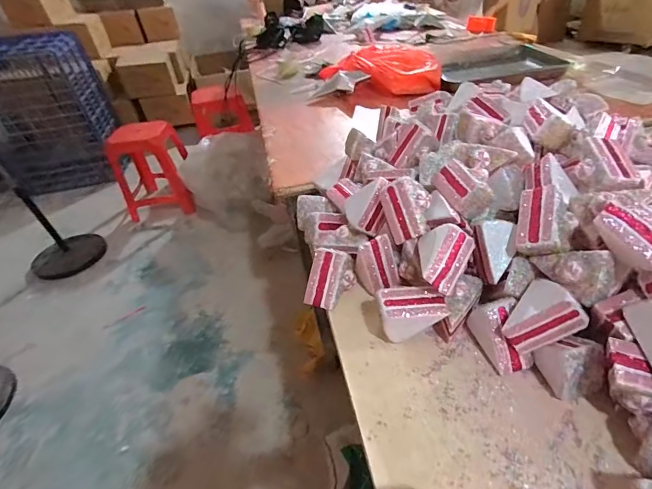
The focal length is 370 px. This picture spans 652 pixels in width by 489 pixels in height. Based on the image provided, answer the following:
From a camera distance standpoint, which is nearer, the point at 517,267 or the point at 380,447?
the point at 380,447

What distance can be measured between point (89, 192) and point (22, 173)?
0.30m

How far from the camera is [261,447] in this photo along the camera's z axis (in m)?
1.08

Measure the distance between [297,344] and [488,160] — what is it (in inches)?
38.83

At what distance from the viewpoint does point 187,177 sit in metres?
1.92

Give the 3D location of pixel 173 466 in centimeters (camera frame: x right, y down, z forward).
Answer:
(-42.0, 62.6, 109.5)

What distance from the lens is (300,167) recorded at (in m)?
0.86

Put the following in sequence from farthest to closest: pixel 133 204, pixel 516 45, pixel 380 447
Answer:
pixel 133 204
pixel 516 45
pixel 380 447

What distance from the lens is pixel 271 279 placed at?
5.319 ft

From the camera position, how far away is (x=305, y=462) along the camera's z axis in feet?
3.47

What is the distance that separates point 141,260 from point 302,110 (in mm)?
1167

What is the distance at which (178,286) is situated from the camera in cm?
161.6

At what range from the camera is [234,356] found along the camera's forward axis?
1353 millimetres

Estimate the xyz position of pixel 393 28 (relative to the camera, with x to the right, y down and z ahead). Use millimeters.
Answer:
(354, -1111, 1867)

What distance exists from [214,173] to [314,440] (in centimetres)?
133.8

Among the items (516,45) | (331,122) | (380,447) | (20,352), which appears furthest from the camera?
(20,352)

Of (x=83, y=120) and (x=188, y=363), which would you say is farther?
(x=83, y=120)

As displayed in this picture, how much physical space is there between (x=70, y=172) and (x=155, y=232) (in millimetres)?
851

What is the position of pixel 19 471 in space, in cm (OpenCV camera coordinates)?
(-86.4, 64.8, 116.2)

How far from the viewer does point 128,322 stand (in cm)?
148.6

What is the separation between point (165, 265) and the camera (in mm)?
1728

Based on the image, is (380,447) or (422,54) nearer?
(380,447)

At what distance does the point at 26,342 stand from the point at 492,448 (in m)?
1.77
